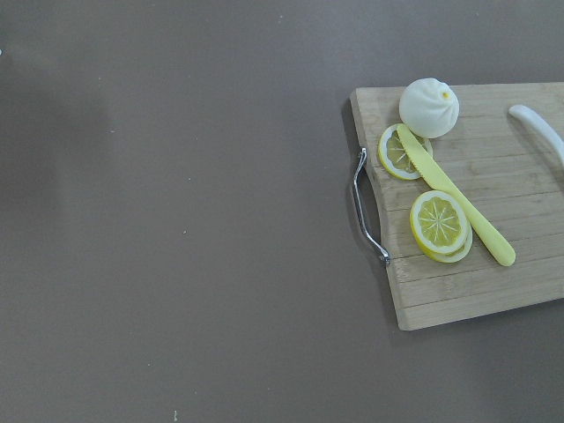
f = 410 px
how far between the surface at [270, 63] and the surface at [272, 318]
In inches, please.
The distance is about 9.7 in.

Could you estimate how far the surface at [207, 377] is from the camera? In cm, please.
Approximately 32.4 cm.

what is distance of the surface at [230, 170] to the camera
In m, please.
I'd say 0.371 m.

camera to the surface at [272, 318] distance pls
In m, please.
Depth: 0.347 m.

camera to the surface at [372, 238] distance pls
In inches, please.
About 15.0 in from the camera.

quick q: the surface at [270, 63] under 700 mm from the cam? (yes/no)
Yes.

